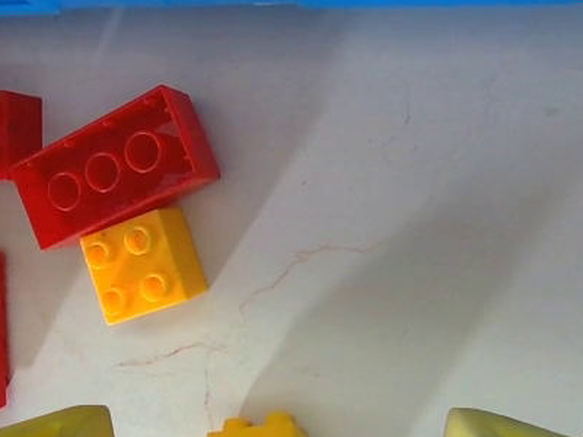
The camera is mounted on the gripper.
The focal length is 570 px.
Q: What does the yellow brick at (143,260) measure across, in mm? Just the number.
A: 35
Q: Depth to the yellow brick at (143,260), please. Report lengths in mm. Just the number.
A: 187
